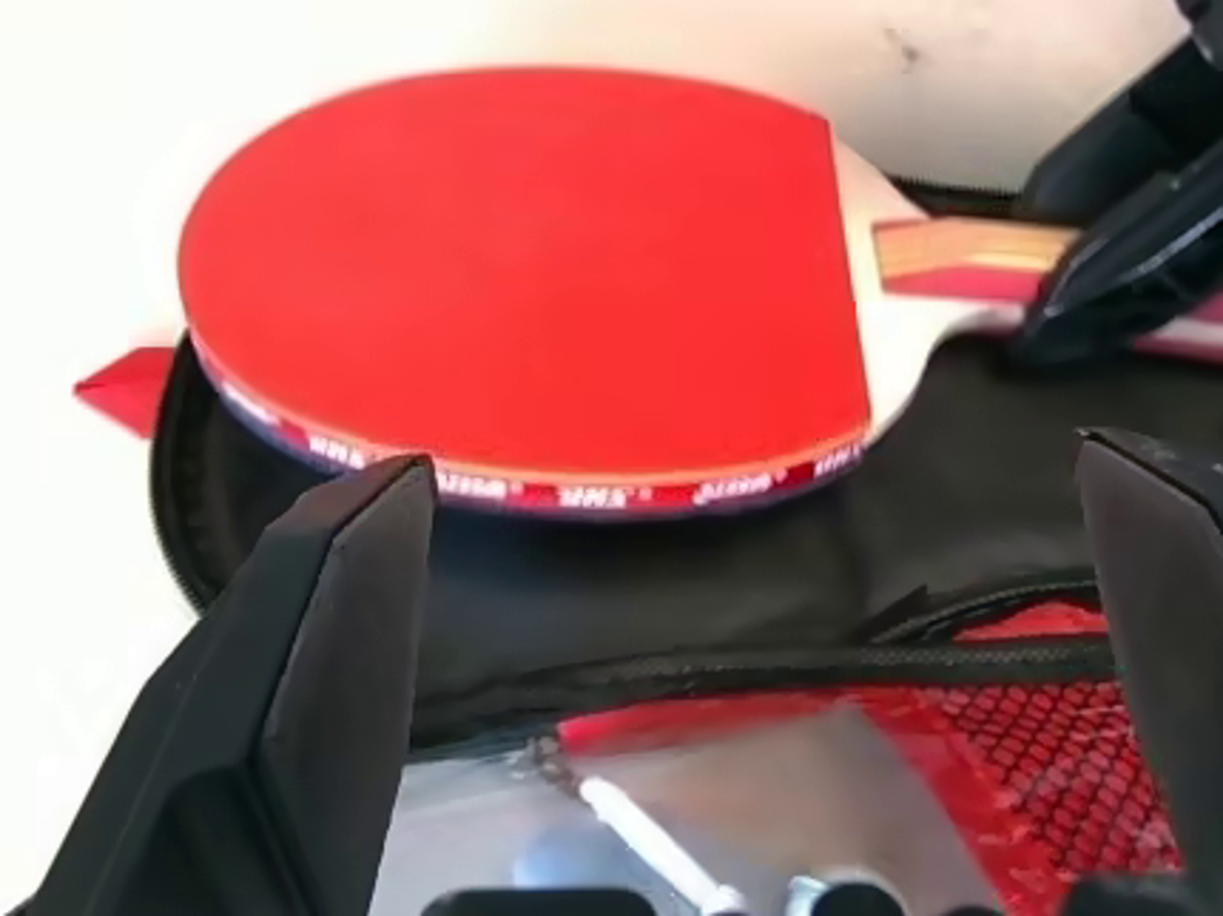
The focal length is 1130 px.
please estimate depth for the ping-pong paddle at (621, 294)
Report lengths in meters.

0.245 m

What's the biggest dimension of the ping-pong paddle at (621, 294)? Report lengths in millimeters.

185 mm

